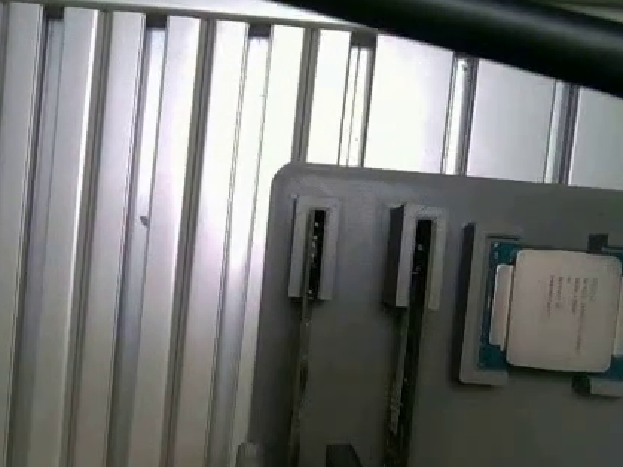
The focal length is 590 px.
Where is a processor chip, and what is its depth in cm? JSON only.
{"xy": [565, 296], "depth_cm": 20.3}
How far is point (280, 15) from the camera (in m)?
0.22
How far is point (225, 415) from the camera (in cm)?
23.2
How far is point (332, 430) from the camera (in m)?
0.22
